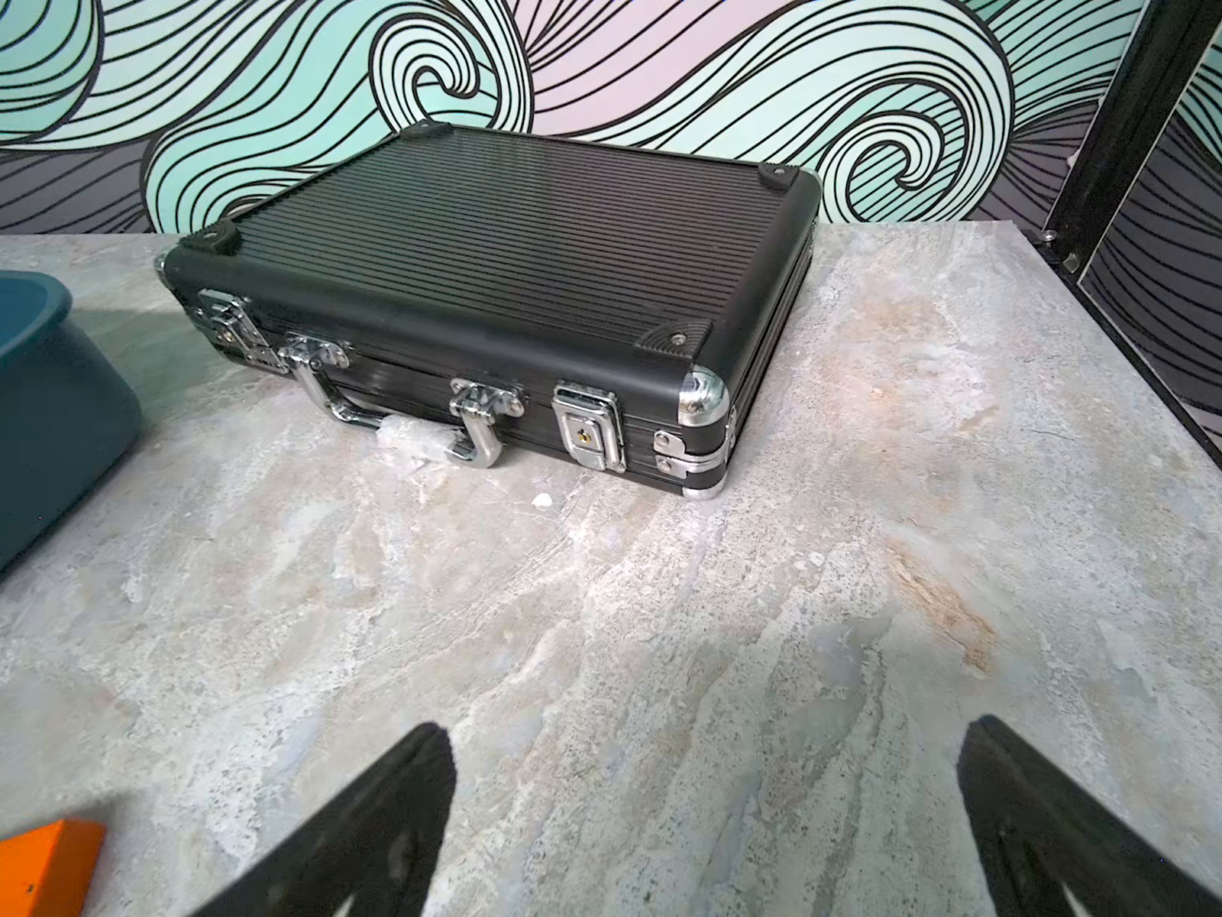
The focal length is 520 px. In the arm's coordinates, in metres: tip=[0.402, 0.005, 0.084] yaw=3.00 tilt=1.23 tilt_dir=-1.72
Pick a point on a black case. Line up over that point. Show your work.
Black case: at (545, 291)
Going straight down, the gripper lands at: (686, 837)
Gap right in the picture ≈ -0.066 m
Gap up in the picture ≈ 0.182 m
Picture right, in the arm's axes = (cos(yaw), sin(yaw)) = (cos(3.00), sin(3.00)) = (-0.990, 0.141)
Picture up, in the arm's axes = (-sin(yaw), cos(yaw)) = (-0.141, -0.990)
Move = gap right × picture right + gap up × picture up = -0.066 × (-0.990, 0.141) + 0.182 × (-0.141, -0.990) = (0.040, -0.189) m
New position = tip + move = (0.402, 0.005) + (0.040, -0.189) = (0.442, -0.184) m
Length of the move = √(0.040² + (-0.189)²) = 0.193 m
Lined up already (within 0.02 m)? 0.193 ≥ 0.02, so no
